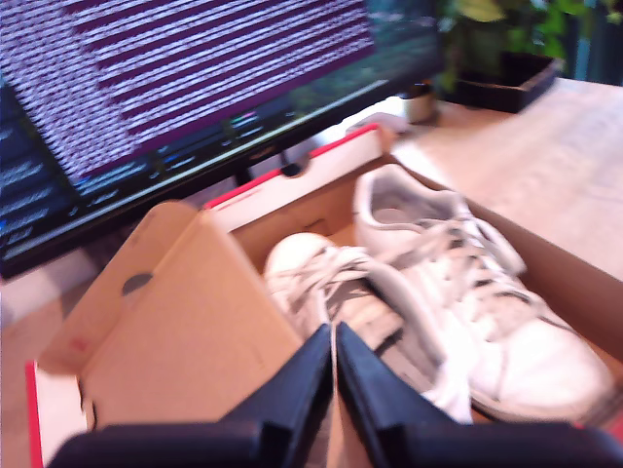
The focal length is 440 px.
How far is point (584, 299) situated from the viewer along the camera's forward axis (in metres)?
0.361

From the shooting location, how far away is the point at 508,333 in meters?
0.352

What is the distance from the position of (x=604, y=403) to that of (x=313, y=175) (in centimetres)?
31.9

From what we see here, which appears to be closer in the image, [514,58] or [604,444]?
[604,444]

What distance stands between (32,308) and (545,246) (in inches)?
22.99

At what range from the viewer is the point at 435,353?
0.962 ft

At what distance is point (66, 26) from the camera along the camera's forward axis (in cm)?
36.3

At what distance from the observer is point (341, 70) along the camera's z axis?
19.67 inches

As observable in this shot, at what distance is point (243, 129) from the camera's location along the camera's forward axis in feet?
1.540

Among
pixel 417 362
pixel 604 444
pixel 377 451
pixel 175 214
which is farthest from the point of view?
pixel 175 214

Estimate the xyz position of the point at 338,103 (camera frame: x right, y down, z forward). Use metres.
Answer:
(0.018, -0.162, 0.514)

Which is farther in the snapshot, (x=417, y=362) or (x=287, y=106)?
(x=287, y=106)

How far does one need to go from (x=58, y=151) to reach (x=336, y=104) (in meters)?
0.288

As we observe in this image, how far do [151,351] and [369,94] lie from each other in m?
0.372

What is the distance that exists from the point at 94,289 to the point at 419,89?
0.527 metres

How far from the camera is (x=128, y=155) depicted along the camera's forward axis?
0.423m

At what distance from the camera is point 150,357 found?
372mm

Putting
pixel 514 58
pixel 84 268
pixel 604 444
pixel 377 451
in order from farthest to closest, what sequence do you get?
pixel 514 58, pixel 84 268, pixel 377 451, pixel 604 444

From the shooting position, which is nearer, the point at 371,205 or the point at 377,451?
the point at 377,451

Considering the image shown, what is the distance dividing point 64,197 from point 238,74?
7.99 inches

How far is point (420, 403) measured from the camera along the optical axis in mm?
85

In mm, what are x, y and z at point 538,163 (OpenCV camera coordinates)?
(275, -102, 563)

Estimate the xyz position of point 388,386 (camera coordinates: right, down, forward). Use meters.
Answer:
(0.014, 0.030, 0.091)
